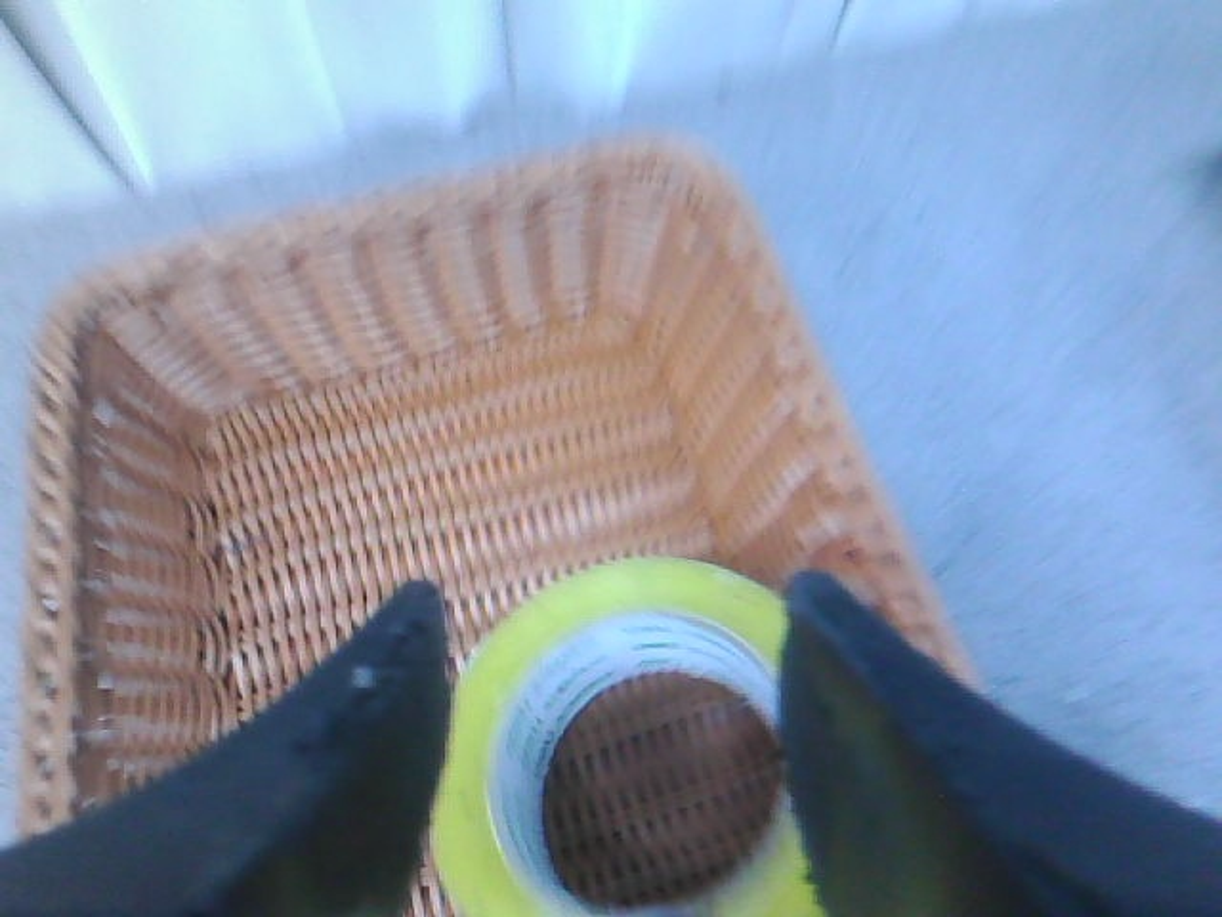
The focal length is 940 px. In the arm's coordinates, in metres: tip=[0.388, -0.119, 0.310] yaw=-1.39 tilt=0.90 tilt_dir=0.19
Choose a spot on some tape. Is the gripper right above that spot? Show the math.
Tape: at (623, 755)
Spot straight below the gripper: (593, 859)
Offset right in the picture ~ 0.008 m
Offset up in the picture ~ 0.028 m
Picture right, in the arm's axes = (cos(yaw), sin(yaw)) = (cos(-1.39), sin(-1.39)) = (0.180, -0.984)
Picture up, in the arm's axes = (-sin(yaw), cos(yaw)) = (0.984, 0.180)
Move = offset right * picture right + offset up * picture up = 0.008 * (0.180, -0.984) + 0.028 * (0.984, 0.180) = (0.029, -0.003) m
Goal = tip + move = (0.388, -0.119) + (0.029, -0.003) = (0.417, -0.122) m
Distance to move = sqrt(0.029**2 + (-0.003)**2) = 0.029 m
Lined up (within 0.02 m)? 0.029 >= 0.02, so no
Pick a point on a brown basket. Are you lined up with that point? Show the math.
Brown basket: at (459, 419)
Spot straight below the gripper: (593, 859)
Offset right in the picture ~ -0.053 m
Offset up in the picture ~ 0.147 m
Picture right, in the arm's axes = (cos(yaw), sin(yaw)) = (cos(-1.39), sin(-1.39)) = (0.180, -0.984)
Picture up, in the arm's axes = (-sin(yaw), cos(yaw)) = (0.984, 0.180)
Move = offset right * picture right + offset up * picture up = -0.053 * (0.180, -0.984) + 0.147 * (0.984, 0.180) = (0.135, 0.079) m
Goal = tip + move = (0.388, -0.119) + (0.135, 0.079) = (0.523, -0.040) m
Distance to move = sqrt(0.135**2 + 0.079**2) = 0.156 m
Lined up (within 0.02 m)? 0.156 >= 0.02, so no
